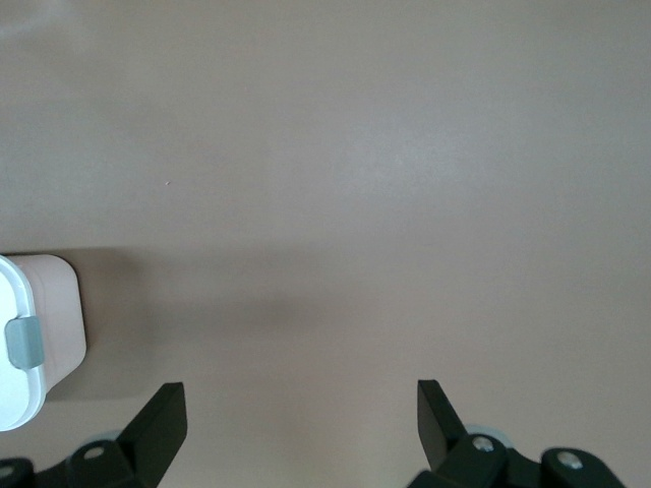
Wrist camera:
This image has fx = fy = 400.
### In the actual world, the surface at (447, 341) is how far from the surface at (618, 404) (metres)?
Approximately 0.299 m.

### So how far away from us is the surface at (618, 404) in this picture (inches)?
Estimated at 24.8 in.

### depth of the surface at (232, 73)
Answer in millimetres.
582 mm from the camera.

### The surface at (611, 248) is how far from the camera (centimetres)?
It's roughly 59.8 cm from the lens.

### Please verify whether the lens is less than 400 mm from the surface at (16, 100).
no

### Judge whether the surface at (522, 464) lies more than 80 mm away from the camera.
yes

